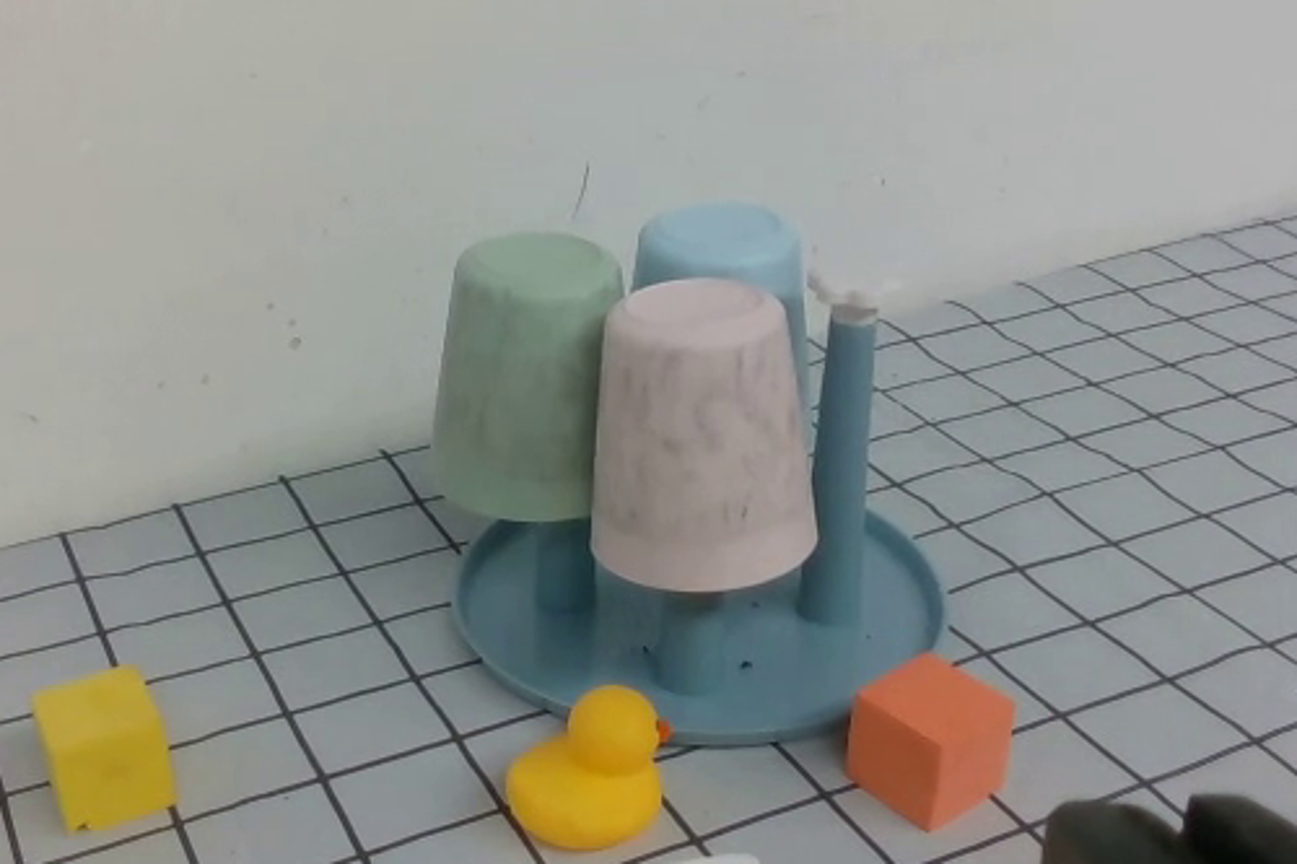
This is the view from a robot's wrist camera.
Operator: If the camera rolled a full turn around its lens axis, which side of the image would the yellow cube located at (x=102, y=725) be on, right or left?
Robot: Left.
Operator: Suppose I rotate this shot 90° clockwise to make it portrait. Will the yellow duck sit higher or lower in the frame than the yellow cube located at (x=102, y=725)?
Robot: Lower.
